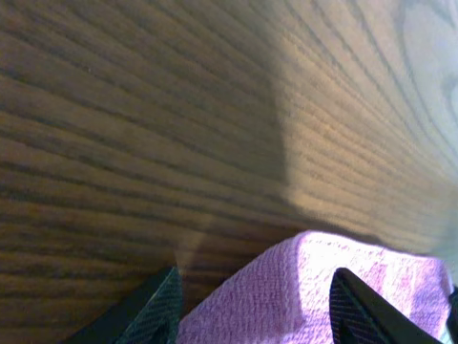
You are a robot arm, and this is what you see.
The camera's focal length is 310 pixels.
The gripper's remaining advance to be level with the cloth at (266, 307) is 0.9 cm.
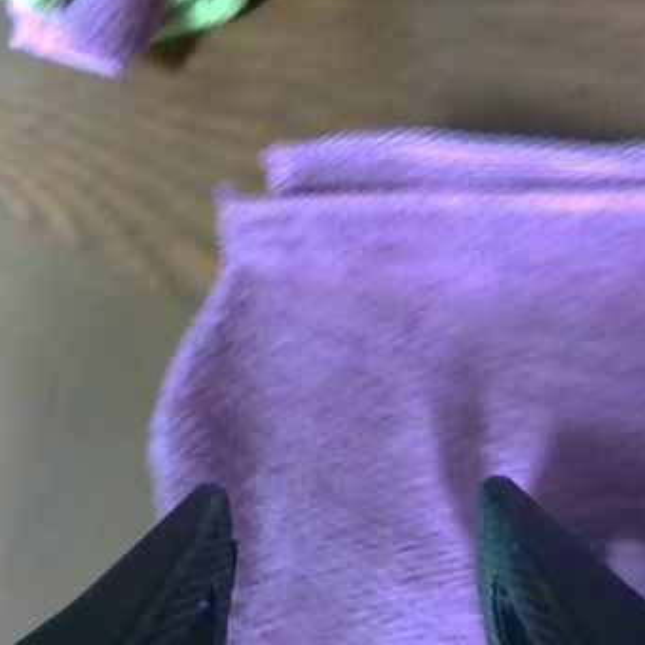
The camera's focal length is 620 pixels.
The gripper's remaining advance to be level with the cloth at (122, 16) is 17.9 cm.
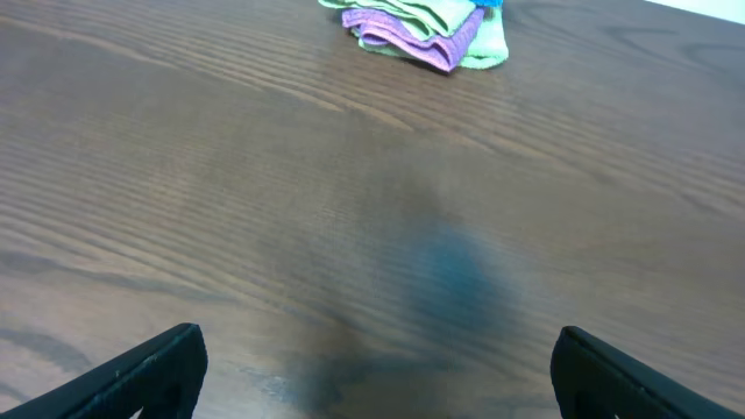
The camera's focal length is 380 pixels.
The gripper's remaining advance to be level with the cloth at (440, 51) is 30.6 cm.
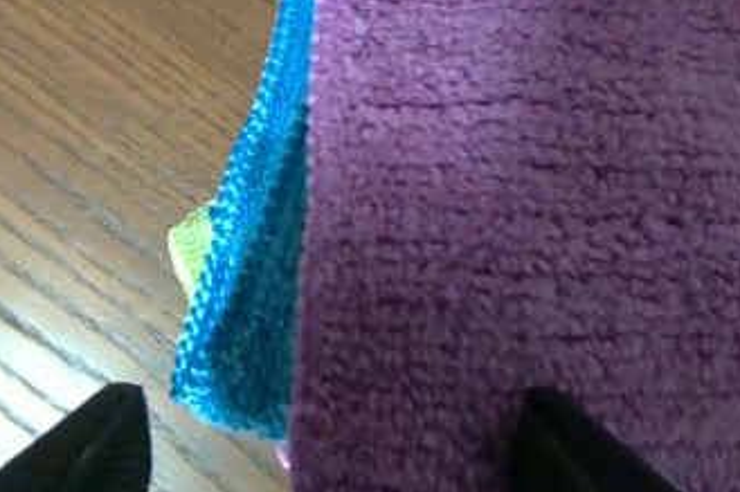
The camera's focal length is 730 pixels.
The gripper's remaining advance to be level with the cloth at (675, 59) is 2.7 cm.
